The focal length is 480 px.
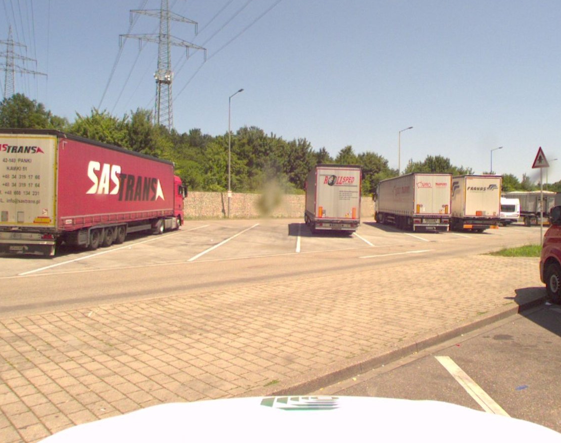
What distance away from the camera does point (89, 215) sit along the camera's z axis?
1743 cm

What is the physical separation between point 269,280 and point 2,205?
32.2ft

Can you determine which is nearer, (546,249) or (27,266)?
(546,249)

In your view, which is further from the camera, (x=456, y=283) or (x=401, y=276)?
(x=401, y=276)

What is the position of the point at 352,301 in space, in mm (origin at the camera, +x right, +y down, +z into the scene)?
(1160, 1243, 7652)

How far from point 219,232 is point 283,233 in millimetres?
3911

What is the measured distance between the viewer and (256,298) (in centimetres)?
785

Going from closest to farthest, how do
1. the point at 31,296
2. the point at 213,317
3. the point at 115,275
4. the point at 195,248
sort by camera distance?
the point at 213,317 → the point at 31,296 → the point at 115,275 → the point at 195,248

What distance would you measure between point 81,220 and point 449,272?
12.4m

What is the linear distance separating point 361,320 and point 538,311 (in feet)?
9.93

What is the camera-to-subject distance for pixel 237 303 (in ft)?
24.4

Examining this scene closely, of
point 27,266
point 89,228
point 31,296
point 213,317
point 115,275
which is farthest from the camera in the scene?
point 89,228

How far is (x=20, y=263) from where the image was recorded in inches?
575

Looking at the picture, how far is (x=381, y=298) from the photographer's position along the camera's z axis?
7871 mm

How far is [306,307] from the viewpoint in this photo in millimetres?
7130

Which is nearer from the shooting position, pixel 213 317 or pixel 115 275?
pixel 213 317

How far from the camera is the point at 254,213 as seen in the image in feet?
168

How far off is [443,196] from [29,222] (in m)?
24.7

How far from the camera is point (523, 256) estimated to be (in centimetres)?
1448

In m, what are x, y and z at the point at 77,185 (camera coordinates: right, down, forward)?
(-6.88, -1.21, 16.59)

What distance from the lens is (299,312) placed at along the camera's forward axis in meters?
6.73

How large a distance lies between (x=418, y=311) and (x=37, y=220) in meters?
14.8

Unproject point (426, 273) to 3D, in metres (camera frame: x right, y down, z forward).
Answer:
(3.29, 1.16, 10.80)
